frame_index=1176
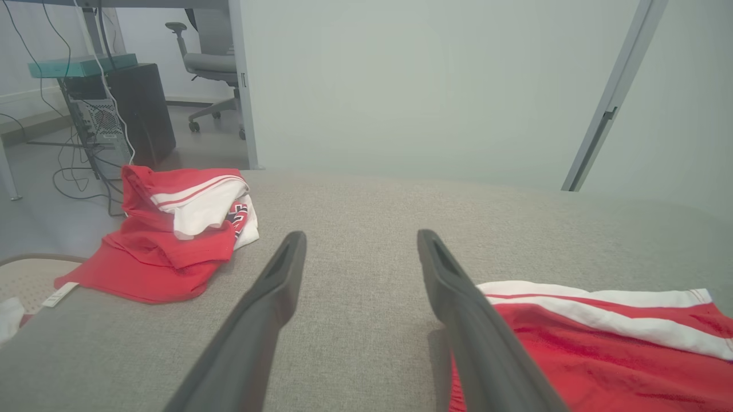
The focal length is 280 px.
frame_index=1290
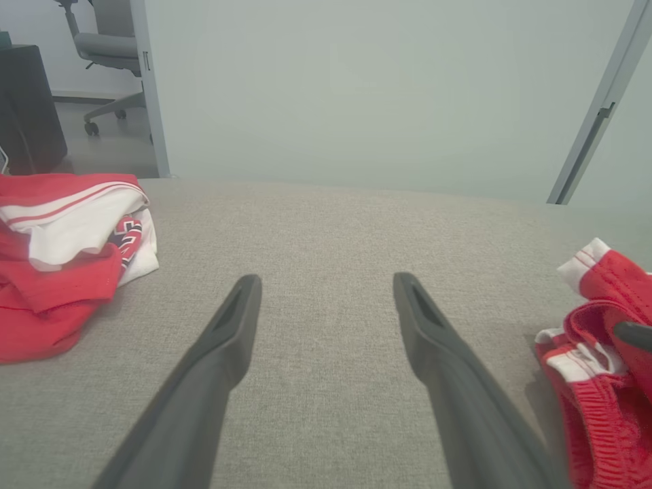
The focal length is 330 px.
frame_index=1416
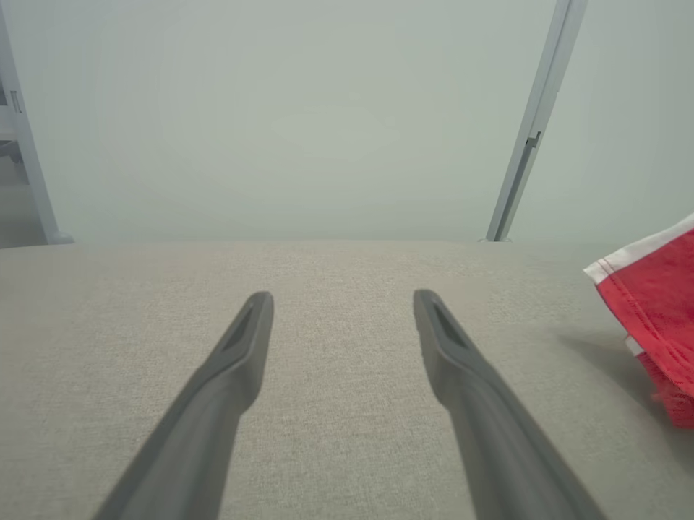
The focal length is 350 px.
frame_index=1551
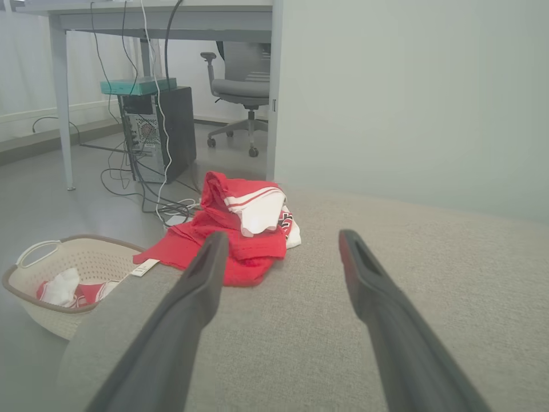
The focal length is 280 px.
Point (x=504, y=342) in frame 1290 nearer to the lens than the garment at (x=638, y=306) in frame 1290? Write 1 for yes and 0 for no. 0
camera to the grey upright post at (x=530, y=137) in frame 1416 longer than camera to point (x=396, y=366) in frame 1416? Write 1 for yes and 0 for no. 1
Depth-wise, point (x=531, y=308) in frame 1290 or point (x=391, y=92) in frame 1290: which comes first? Point (x=531, y=308) in frame 1290.
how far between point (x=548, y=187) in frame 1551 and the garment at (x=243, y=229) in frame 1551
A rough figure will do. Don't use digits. Eight hundred seventy-eight millimetres.
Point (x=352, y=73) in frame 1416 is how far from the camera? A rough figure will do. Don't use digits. Six hundred eighty-six millimetres.
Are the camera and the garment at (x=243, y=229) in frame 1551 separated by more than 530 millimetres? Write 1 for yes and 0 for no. 0
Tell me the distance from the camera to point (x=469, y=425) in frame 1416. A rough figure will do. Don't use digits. Sixty-seven millimetres.
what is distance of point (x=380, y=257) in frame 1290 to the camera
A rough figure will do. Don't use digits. Three hundred thirty-two millimetres.
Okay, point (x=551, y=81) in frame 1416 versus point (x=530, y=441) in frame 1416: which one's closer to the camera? Point (x=530, y=441) in frame 1416.
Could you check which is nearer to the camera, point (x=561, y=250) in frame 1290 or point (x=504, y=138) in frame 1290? Point (x=561, y=250) in frame 1290.
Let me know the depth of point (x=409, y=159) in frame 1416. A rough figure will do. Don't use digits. Seven hundred eighty-six millimetres.
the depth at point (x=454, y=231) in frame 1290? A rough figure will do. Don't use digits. Three hundred ninety-four millimetres.
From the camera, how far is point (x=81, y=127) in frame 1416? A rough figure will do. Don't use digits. Six hundred forty millimetres.
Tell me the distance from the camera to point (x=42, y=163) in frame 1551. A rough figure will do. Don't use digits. One thousand nine hundred thirty-two millimetres.
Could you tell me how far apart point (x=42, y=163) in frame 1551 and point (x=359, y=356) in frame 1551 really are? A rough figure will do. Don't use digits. Two thousand three hundred eighty-eight millimetres.
